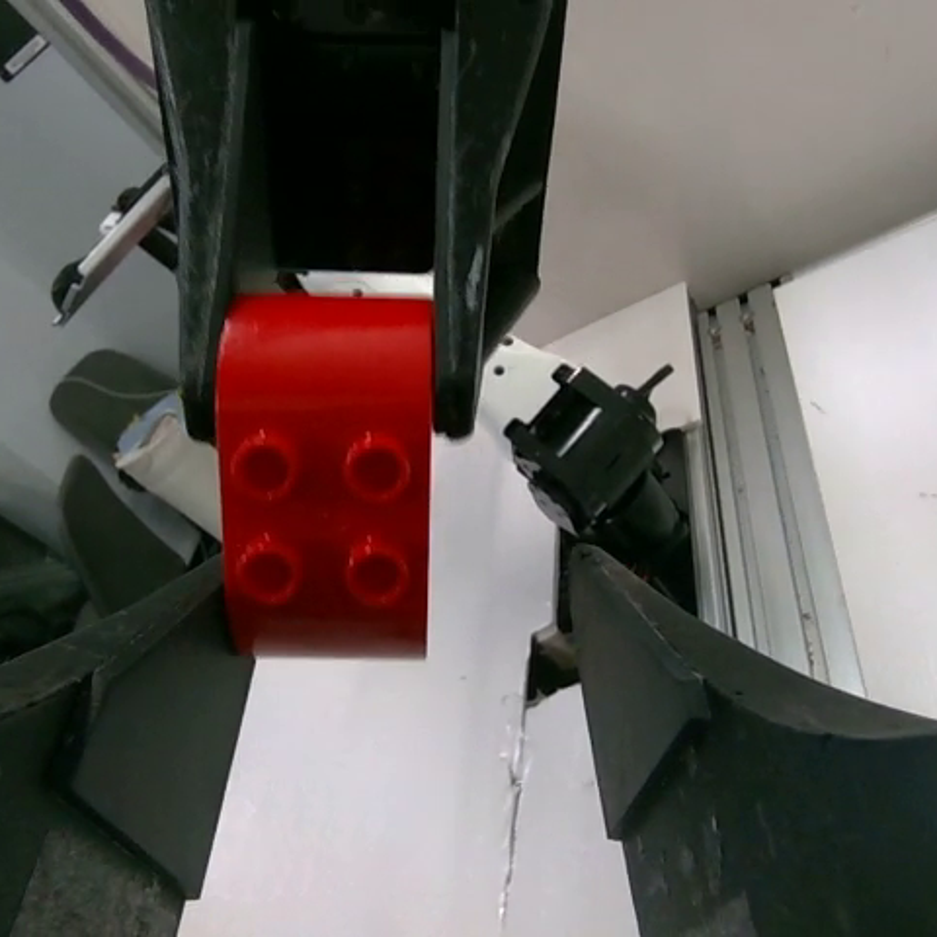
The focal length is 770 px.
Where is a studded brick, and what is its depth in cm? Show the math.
Location: (326, 479)
Endpoints: (324, 299), (324, 652)
Apparent size = 652 - 299 = 353 px
True size ≈ 5.5 cm
Distance = focal length × true size / apparent size = 770 × 5.5 / 353 = 12.0 cm
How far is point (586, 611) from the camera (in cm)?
13.3
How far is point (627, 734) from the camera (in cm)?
10.4
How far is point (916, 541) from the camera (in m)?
0.434
